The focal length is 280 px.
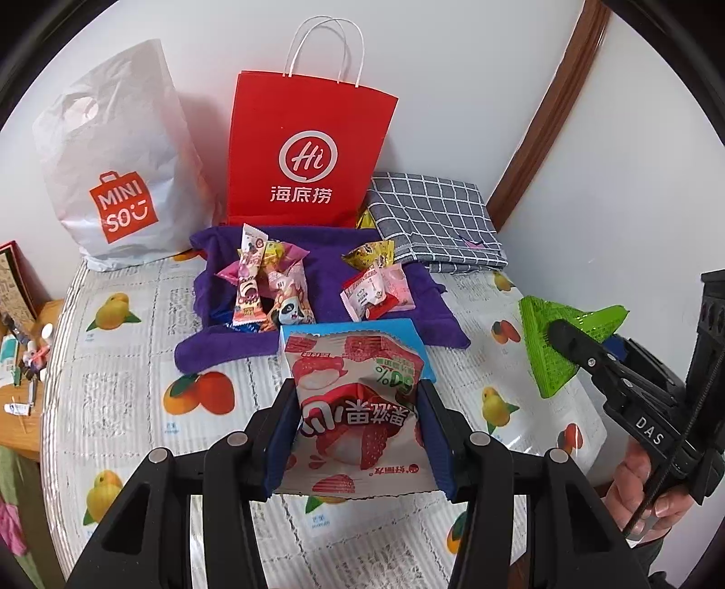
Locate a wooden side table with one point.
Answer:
(16,432)

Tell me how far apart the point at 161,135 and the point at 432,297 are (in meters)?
0.44

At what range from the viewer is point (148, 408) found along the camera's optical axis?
22.2 centimetres

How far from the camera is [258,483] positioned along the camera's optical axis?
2.49 inches

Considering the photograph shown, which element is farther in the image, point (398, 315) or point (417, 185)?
point (417, 185)

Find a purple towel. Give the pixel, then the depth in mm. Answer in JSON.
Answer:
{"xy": [326, 267], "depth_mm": 431}

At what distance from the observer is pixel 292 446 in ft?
0.31

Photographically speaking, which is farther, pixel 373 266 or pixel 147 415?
pixel 373 266

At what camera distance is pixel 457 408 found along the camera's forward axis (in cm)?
33.4

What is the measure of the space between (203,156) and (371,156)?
0.939 ft

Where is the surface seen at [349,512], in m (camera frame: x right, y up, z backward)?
(-0.008, -0.191, -0.221)

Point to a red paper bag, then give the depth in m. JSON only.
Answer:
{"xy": [308, 150], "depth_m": 0.336}

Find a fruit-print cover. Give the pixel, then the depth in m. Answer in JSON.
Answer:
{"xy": [136, 372], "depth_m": 0.239}

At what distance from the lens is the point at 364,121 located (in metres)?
0.33

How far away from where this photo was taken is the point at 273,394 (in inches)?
11.18

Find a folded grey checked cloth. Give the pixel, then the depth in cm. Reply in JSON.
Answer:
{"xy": [435, 227], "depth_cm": 52.2}

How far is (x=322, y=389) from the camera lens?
102 mm

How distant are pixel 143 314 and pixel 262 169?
0.838ft

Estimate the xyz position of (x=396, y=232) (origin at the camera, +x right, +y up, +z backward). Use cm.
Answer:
(6.7, 14.1, -45.7)

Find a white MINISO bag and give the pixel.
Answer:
(123, 172)

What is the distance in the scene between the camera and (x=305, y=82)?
254 mm

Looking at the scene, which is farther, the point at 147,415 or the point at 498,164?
the point at 498,164

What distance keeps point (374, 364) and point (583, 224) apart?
0.72 m
